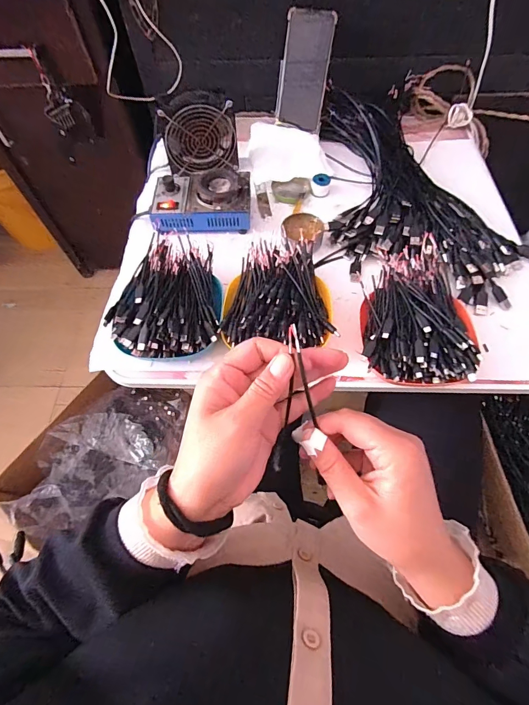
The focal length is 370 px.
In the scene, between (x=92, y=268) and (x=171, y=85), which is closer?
(x=171, y=85)

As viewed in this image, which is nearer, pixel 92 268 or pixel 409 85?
pixel 409 85

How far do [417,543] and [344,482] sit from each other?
2.29 inches

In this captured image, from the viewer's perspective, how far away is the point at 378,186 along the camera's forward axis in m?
0.590

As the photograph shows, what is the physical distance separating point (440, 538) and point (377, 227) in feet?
1.357

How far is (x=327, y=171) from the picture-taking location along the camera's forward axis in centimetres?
62.6

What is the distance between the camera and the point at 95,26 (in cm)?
63.0

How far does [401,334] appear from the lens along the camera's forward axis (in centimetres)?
42.2

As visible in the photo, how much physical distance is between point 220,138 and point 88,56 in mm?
307

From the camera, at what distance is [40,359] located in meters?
1.159

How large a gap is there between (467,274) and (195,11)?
1.992 ft

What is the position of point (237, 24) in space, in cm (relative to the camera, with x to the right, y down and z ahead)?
(-4.6, -55.4, 62.3)

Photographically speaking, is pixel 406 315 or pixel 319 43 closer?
pixel 406 315

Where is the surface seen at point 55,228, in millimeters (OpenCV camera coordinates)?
(-608, -361, 1070)

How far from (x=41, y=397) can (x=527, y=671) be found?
1.279 m

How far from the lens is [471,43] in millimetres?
625

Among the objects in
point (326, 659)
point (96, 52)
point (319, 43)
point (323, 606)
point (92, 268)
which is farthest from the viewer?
point (92, 268)

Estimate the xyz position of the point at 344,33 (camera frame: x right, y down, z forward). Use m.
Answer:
(0.135, -0.540, 0.624)

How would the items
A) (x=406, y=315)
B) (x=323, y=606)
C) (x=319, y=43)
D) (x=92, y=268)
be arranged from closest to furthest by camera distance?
(x=323, y=606), (x=406, y=315), (x=319, y=43), (x=92, y=268)

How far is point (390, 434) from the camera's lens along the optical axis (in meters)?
0.249

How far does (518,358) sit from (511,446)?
0.281m

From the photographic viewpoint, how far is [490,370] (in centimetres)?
45.0

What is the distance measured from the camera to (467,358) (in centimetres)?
40.7
